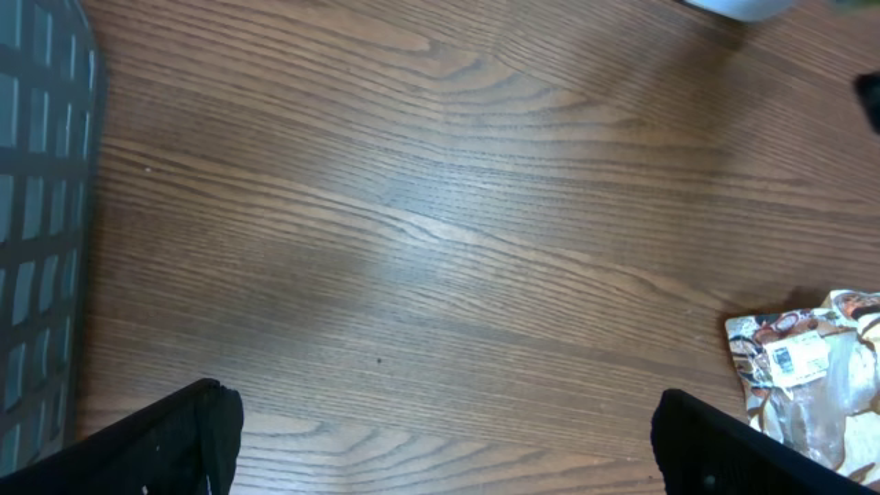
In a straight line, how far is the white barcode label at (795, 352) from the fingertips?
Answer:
416 mm
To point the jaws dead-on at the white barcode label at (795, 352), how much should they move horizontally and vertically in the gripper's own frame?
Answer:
301 mm right, 173 mm down
